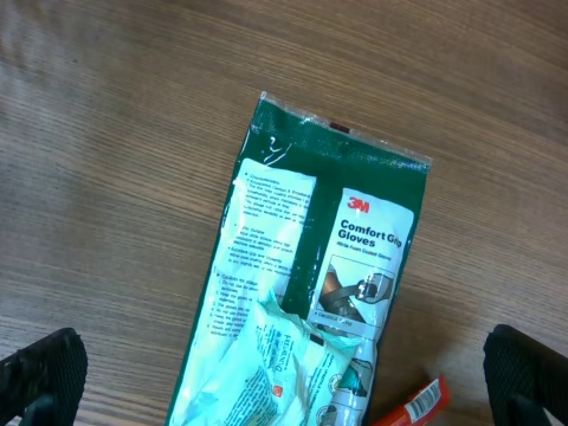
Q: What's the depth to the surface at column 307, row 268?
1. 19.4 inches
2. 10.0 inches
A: 2
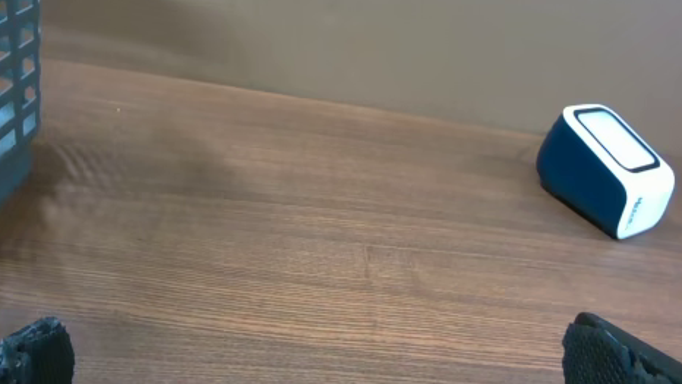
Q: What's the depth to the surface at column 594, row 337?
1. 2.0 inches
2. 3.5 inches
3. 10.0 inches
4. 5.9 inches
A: 2
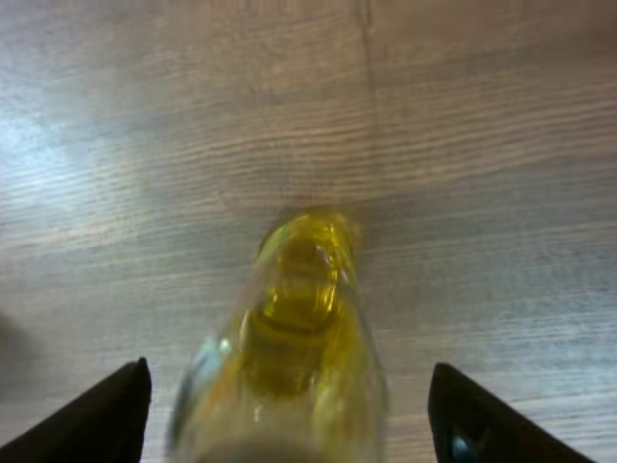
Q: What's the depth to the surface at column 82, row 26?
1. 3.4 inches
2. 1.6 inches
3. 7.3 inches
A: 3
